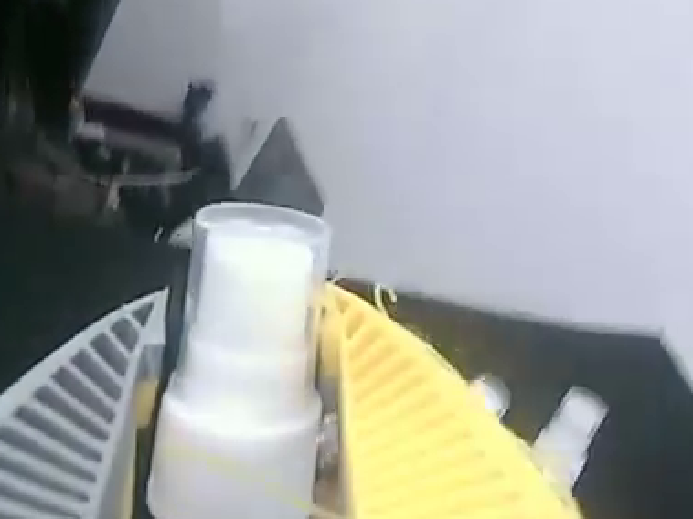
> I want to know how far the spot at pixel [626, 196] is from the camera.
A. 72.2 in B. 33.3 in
B. 33.3 in
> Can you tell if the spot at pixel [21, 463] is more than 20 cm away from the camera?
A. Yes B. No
B. No
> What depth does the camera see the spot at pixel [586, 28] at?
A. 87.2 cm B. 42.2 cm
A. 87.2 cm
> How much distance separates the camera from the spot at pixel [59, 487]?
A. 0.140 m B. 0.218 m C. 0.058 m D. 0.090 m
D. 0.090 m
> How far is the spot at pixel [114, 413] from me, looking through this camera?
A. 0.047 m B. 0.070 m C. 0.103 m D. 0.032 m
C. 0.103 m
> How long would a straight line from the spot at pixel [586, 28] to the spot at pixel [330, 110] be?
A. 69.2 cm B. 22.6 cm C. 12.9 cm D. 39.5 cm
D. 39.5 cm
